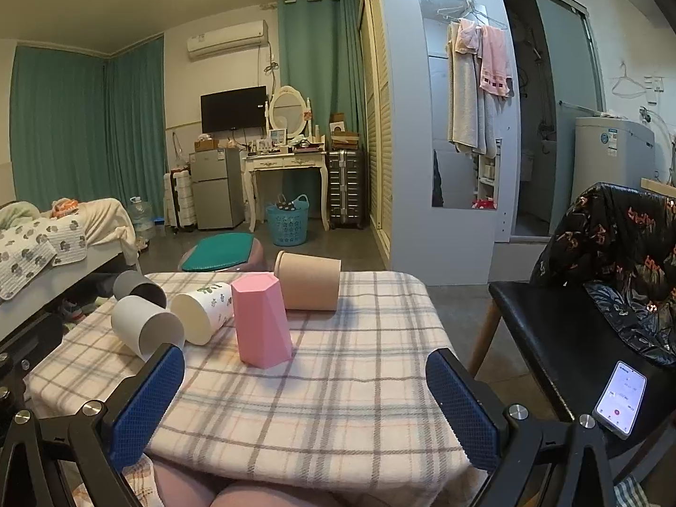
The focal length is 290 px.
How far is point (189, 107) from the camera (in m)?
2.754
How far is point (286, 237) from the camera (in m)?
2.249
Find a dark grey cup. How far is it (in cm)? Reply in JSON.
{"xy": [137, 289], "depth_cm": 38.1}
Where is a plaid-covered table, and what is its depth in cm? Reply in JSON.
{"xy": [354, 394], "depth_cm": 26.8}
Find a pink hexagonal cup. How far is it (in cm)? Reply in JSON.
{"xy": [261, 319], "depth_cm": 29.9}
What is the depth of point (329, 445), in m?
0.214
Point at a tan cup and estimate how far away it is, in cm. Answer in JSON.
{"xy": [309, 287], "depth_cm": 38.9}
